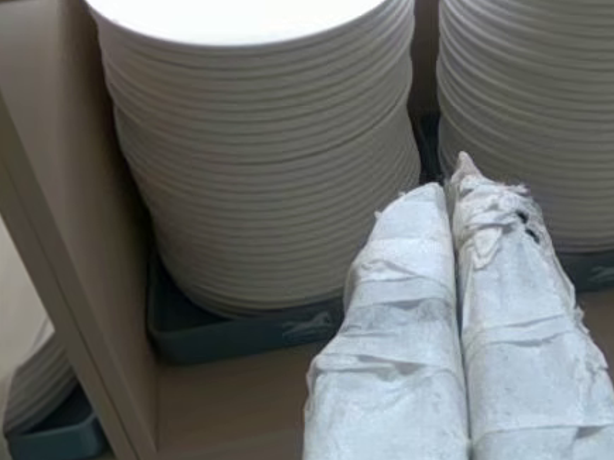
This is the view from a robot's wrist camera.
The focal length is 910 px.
**Is pixel (216, 394) less than 400 mm away from where the picture was taken?
[a] Yes
[b] No**
b

**What's the additional depth of pixel (503, 14) compared with pixel (26, 153)?
[a] 125 mm
[b] 258 mm
[c] 535 mm**
a

**Along the viewing direction, how far away is pixel (278, 402)?
[a] 744 mm
[b] 1420 mm**
a

**Length of the straight line joining pixel (278, 402) and the white plate stacks at pixel (599, 69)?
[a] 3101 mm
[b] 1518 mm
[c] 743 mm
[d] 364 mm**
d

**Report the depth value at the white plate stacks at pixel (599, 69).
[a] 649 mm
[b] 1327 mm
[c] 318 mm**
a

**the camera and pixel (431, 129) less than 400 mm apart?
[a] No
[b] Yes**
a

**How much is the distance from pixel (503, 14) to pixel (431, 129)?
[a] 195 mm
[b] 413 mm**
a

**What depth would a depth sensor at the camera report for pixel (232, 343)?
[a] 768 mm
[b] 440 mm
[c] 1342 mm**
a

